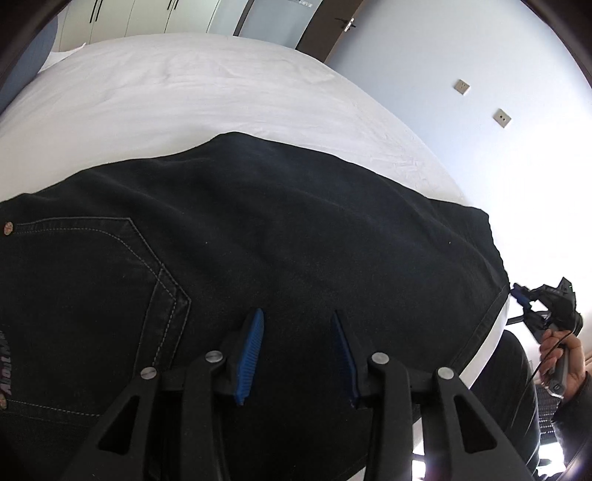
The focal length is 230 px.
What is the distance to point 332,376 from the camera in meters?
0.12

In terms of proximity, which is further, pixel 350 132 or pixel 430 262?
pixel 350 132

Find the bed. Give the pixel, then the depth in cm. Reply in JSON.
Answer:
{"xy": [177, 88], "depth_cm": 27.2}

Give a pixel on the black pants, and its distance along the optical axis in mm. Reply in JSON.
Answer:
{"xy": [281, 229], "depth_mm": 166}

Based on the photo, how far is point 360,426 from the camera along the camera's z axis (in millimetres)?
110

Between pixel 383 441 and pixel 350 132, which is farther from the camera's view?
pixel 350 132

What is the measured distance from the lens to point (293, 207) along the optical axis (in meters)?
0.18

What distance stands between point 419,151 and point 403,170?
20.2 centimetres

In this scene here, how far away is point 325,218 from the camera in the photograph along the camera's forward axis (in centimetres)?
18.8

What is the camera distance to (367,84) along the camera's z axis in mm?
1647

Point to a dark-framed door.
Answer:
[333,29]

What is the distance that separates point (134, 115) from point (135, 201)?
0.648ft

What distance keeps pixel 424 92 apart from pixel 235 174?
1.84 metres

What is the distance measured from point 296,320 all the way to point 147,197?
0.444ft

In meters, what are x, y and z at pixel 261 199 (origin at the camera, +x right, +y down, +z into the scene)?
(-0.026, -0.042, 0.172)

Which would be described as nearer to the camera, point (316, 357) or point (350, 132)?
point (316, 357)

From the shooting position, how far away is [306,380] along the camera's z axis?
0.12m

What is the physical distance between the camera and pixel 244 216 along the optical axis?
0.533ft

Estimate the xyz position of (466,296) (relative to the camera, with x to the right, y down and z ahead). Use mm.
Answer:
(204, 50, 211)

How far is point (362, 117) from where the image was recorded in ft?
1.51
